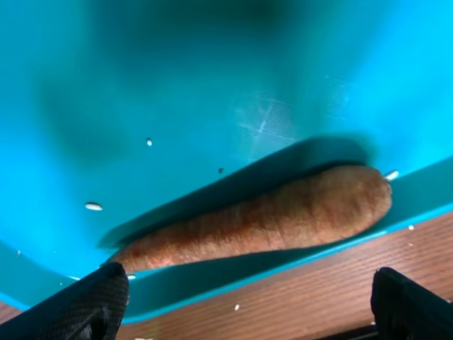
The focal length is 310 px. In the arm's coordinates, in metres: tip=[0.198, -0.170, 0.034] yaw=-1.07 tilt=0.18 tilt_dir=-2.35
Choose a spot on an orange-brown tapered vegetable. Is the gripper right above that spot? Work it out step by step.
Orange-brown tapered vegetable: at (318, 211)
Going straight down, the gripper lands at: (245, 226)
Error right in the picture ≈ 0.025 m
Error up in the picture ≈ 0.010 m
Picture right, in the arm's axes = (cos(yaw), sin(yaw)) = (cos(-1.07), sin(-1.07)) = (0.480, -0.877)
Picture up, in the arm's axes = (-sin(yaw), cos(yaw)) = (0.877, 0.480)
Move = error right × picture right + error up × picture up = 0.025 × (0.480, -0.877) + 0.010 × (0.877, 0.480) = (0.021, -0.017) m
New position = tip + move = (0.198, -0.170) + (0.021, -0.017) = (0.219, -0.187) m
Length of the move = √(0.021² + (-0.017)²) = 0.027 m
Lined up (within 0.02 m)? 0.027 ≥ 0.02, so no
